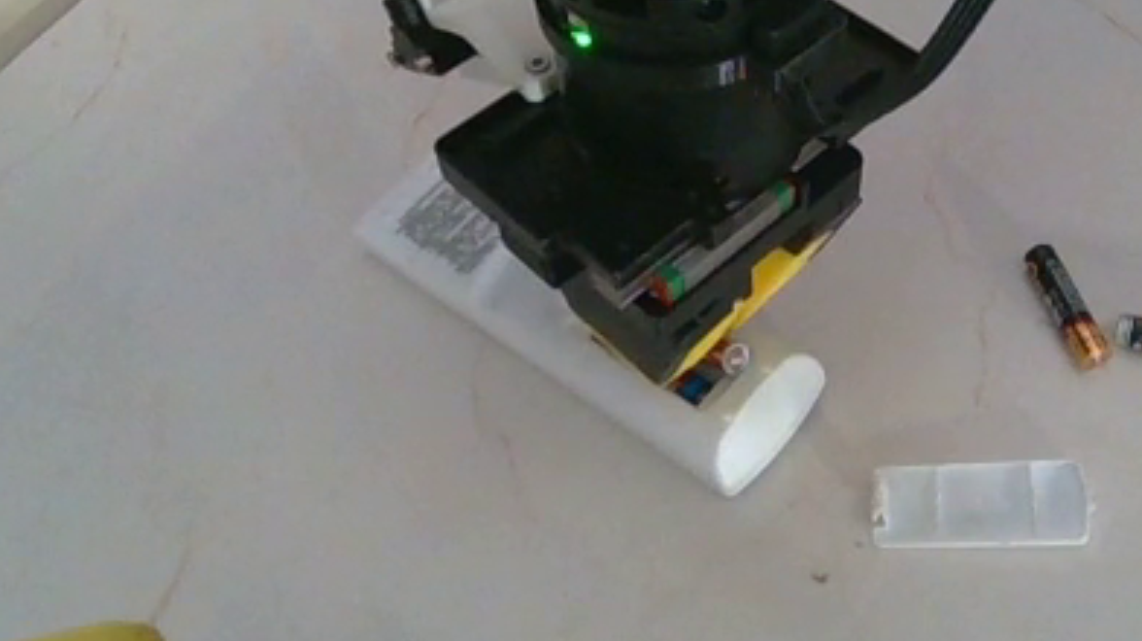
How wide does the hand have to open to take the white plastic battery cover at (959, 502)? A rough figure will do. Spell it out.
two centimetres
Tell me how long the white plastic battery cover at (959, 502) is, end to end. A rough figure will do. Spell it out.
six centimetres
